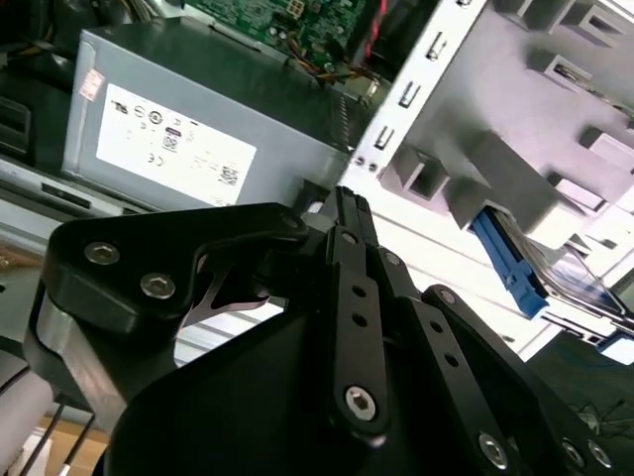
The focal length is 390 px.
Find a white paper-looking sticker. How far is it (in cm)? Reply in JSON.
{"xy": [149, 139], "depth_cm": 20.4}
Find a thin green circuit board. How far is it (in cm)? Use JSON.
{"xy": [327, 20], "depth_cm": 29.4}
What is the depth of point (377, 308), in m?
0.092
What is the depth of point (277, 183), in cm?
21.4
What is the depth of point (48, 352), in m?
0.081
